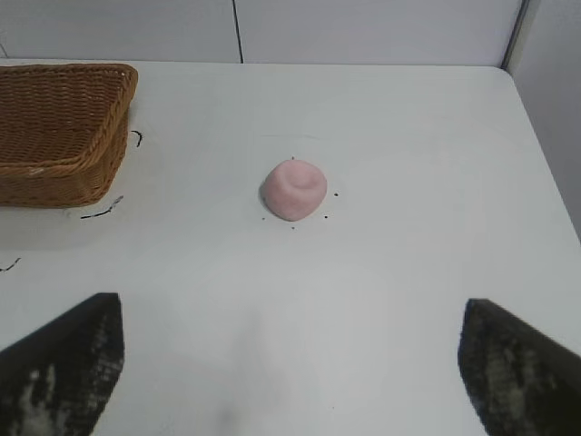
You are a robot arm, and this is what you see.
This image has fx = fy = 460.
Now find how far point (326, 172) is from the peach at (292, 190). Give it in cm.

About 8.2 cm.

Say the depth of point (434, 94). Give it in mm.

About 644 mm.

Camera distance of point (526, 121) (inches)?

About 23.7 in.

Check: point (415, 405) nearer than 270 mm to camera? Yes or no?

No.

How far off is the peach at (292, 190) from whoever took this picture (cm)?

About 46.9 cm.

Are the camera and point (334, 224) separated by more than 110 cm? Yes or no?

No.

